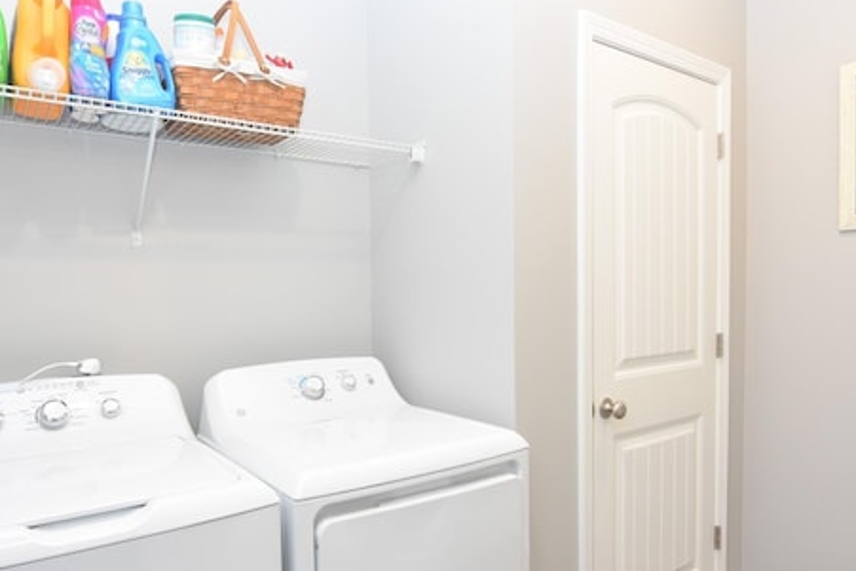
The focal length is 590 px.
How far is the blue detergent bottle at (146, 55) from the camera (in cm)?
142.4
